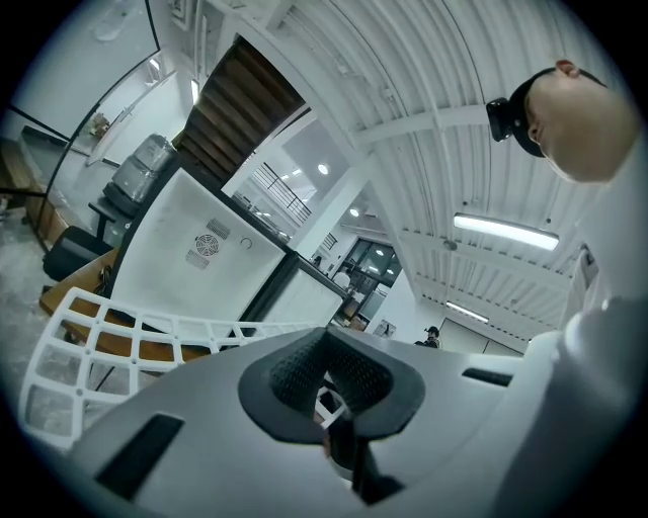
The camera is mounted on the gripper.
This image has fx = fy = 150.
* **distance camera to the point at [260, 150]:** 1.22 metres
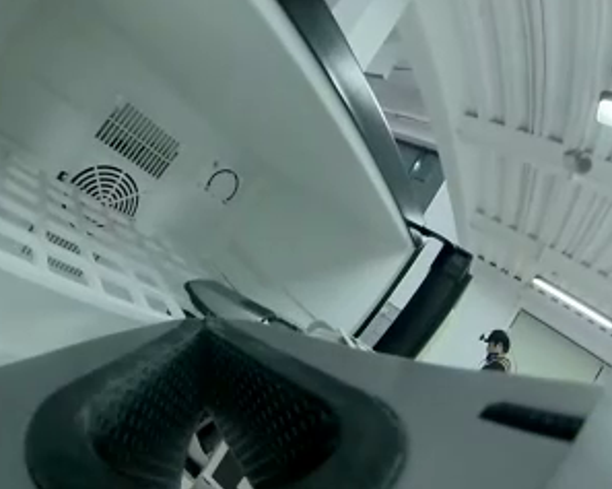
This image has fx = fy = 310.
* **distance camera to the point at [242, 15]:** 0.10 metres
